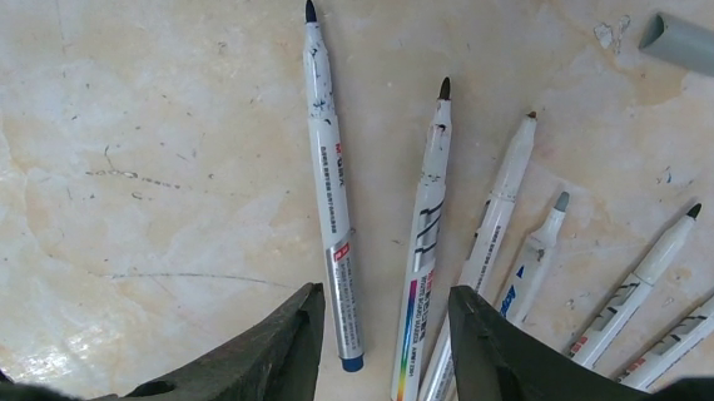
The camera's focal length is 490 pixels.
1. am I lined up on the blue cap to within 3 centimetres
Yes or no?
no
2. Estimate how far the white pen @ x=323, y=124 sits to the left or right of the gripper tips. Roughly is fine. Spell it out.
left: two centimetres
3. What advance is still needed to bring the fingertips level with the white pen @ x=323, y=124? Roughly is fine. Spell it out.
five centimetres
